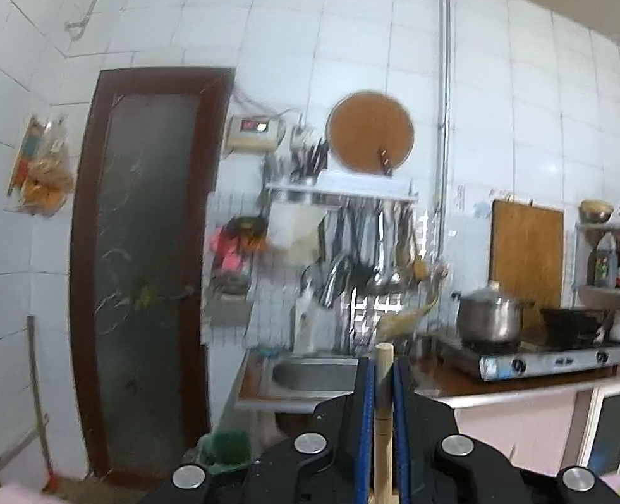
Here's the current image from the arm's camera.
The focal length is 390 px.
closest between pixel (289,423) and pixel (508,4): pixel (289,423)
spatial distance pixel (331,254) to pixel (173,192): 2ft
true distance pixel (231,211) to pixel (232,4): 3ft
